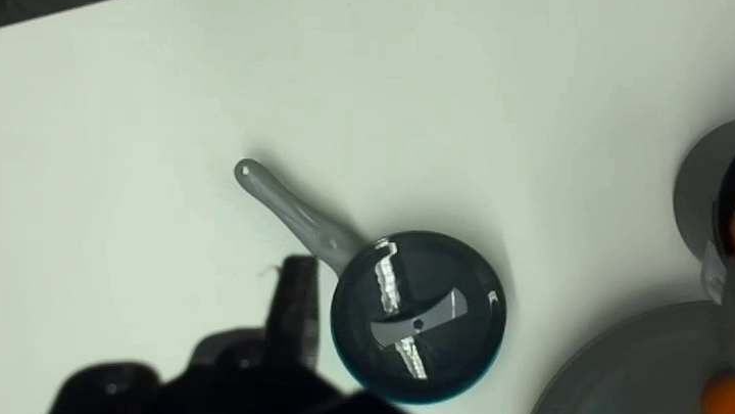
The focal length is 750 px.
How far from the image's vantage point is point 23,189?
0.533 m

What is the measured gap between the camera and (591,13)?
49.4 cm

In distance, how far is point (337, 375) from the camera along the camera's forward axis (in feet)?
1.747

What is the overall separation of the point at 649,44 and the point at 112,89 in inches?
14.47

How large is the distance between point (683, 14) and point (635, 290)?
18.7cm

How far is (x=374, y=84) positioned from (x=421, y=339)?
0.574ft

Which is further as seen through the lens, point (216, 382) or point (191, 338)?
point (191, 338)

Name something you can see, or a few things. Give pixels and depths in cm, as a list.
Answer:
- small lidded teal pan [420, 316]: 49.0 cm

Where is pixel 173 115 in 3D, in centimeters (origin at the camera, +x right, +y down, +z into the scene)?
(-13.6, -6.4, 52.2)

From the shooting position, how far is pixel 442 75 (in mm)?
506

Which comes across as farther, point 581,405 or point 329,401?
point 581,405

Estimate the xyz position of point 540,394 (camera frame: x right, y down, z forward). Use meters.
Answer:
(0.115, 0.124, 0.500)

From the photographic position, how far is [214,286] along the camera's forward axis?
530mm

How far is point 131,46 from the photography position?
52.1 centimetres

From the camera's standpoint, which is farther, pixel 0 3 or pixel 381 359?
pixel 0 3

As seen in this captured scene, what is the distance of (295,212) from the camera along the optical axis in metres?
0.494

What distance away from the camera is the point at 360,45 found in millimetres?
509

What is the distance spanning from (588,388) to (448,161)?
0.598 ft
